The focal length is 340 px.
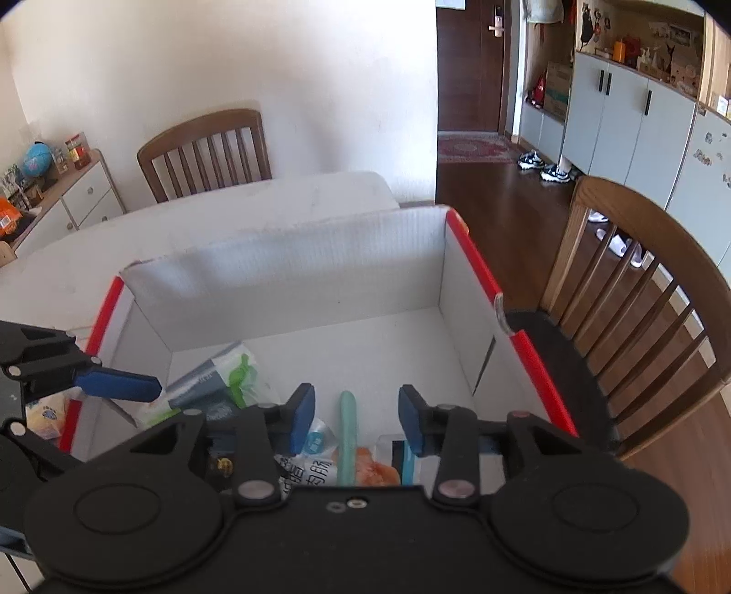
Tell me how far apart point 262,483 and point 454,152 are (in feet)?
8.718

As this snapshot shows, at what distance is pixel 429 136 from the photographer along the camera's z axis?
1094 millimetres

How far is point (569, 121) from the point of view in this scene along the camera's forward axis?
1.668 meters

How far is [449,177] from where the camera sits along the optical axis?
205.9 centimetres

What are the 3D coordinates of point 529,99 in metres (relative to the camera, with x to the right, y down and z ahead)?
(1.353, -1.667, 2.039)

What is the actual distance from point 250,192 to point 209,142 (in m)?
0.695

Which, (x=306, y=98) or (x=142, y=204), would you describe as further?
(x=142, y=204)

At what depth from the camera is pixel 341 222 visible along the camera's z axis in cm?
23.8

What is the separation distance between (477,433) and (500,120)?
3173 mm

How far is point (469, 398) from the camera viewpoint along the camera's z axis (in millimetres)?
250

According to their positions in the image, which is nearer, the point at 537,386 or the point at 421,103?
the point at 537,386

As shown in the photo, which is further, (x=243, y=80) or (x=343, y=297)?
(x=243, y=80)

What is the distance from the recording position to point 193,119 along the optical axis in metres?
0.883

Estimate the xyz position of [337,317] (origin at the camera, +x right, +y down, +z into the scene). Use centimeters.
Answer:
(-1.8, 0.5, 30.4)

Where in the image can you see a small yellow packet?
[46, 414]

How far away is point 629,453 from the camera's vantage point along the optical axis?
1.446 ft

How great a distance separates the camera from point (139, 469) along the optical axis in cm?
5.4

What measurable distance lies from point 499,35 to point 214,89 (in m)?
2.394

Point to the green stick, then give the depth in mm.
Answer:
[347, 434], 221 mm
